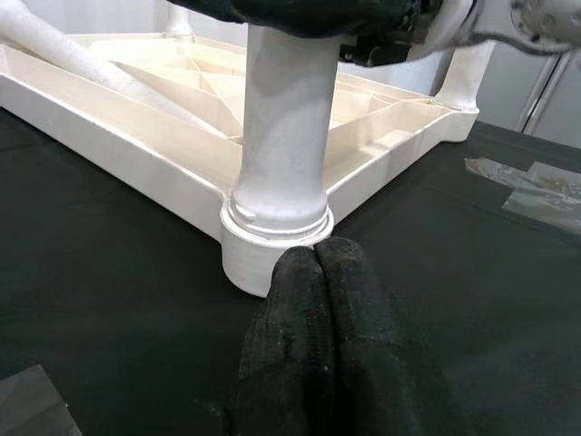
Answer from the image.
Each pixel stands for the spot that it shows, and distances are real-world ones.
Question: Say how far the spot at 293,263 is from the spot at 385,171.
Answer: ~0.195 metres

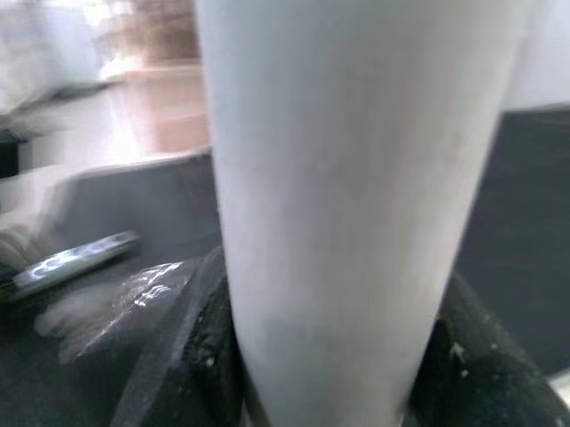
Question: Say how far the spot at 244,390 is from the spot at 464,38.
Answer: ~0.066 metres

